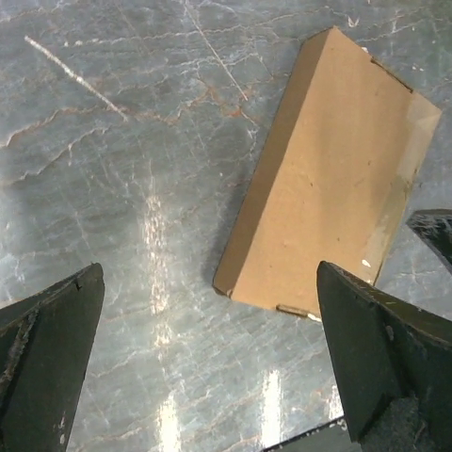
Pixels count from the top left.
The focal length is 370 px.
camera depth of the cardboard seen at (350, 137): 0.272m
